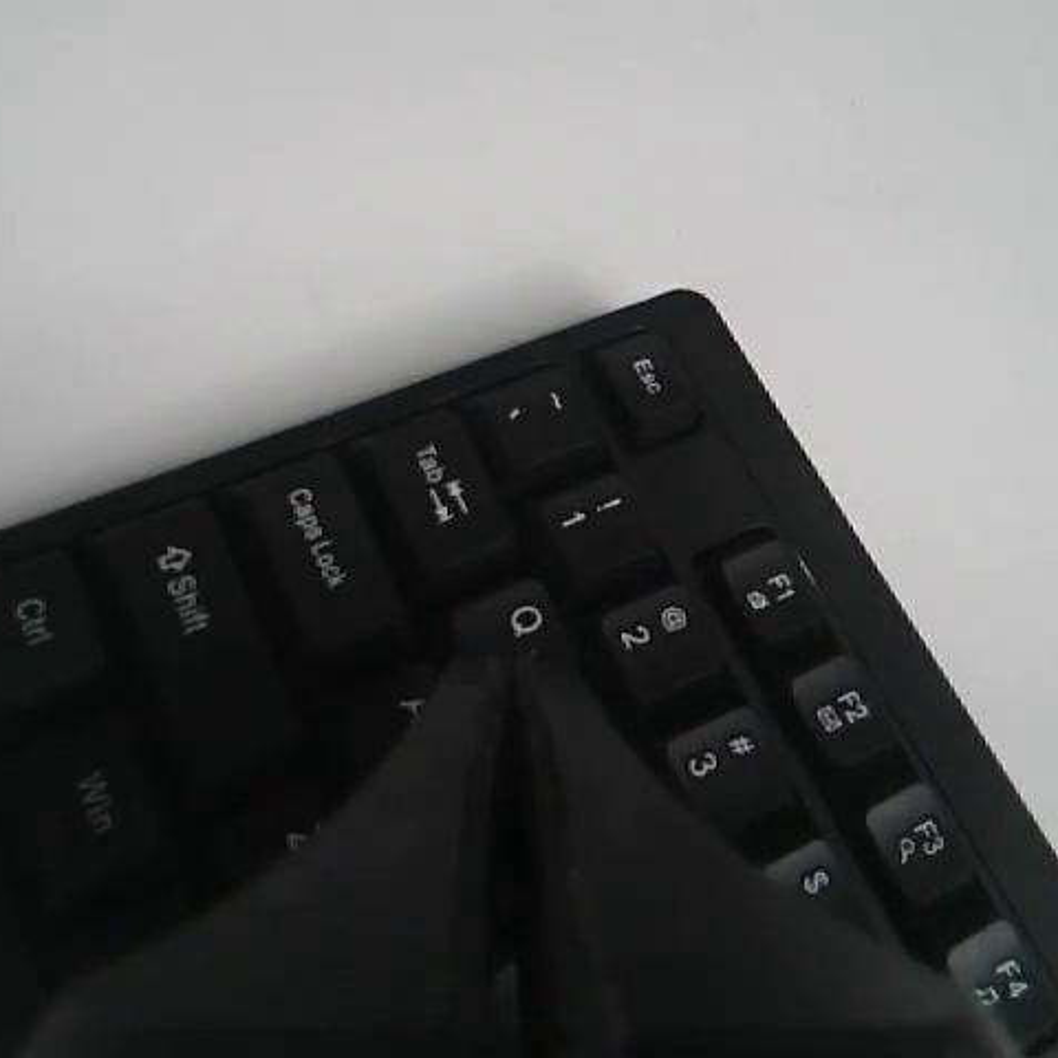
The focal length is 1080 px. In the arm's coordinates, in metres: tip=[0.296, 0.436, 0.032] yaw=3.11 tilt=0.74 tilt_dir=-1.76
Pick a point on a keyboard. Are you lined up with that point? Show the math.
Keyboard: at (111, 706)
Going straight down, the gripper lands at: (455, 818)
Offset right in the image ≈ -0.048 m
Offset up in the image ≈ 0.012 m
Image right, in the arm's axes = (cos(yaw), sin(yaw)) = (cos(3.11), sin(3.11)) = (-1.000, 0.032)
Image up, in the arm's axes = (-sin(yaw), cos(yaw)) = (-0.032, -1.000)
Move = offset right · image right + offset up · image up = -0.048 · (-1.000, 0.032) + 0.012 · (-0.032, -1.000) = (0.048, -0.014) m
Goal = tip + move = (0.296, 0.436) + (0.048, -0.014) = (0.344, 0.422) m
Length of the move = √(0.048² + (-0.014)²) = 0.050 m
Lined up (within 0.02 m)? 0.050 ≥ 0.02, so no
